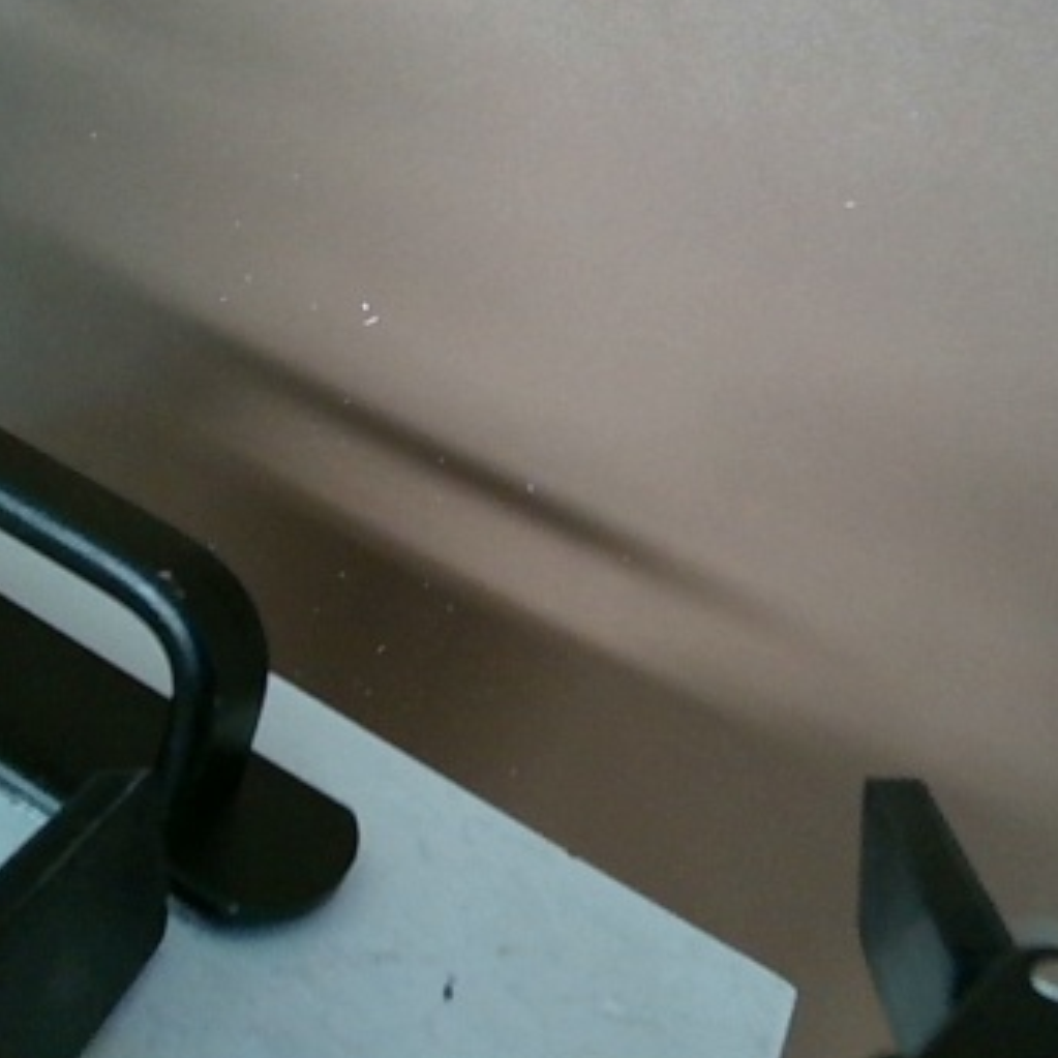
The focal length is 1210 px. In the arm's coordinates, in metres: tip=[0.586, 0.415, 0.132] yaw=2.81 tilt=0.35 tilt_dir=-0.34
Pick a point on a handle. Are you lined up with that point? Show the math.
Handle: at (66, 550)
Spot straight below the gripper: (740, 553)
Error right in the picture ≈ -0.040 m
Error up in the picture ≈ 0.042 m
Picture right, in the arm's axes = (cos(yaw), sin(yaw)) = (cos(2.81), sin(2.81)) = (-0.946, 0.326)
Picture up, in the arm's axes = (-sin(yaw), cos(yaw)) = (-0.326, -0.946)
Move = error right × picture right + error up × picture up = -0.040 × (-0.946, 0.326) + 0.042 × (-0.326, -0.946) = (0.024, -0.053) m
Goal = tip + move = (0.586, 0.415) + (0.024, -0.053) = (0.610, 0.362) m
Distance to move = √(0.024² + (-0.053)²) = 0.058 m
Lined up (within 0.02 m)? 0.058 ≥ 0.02, so no
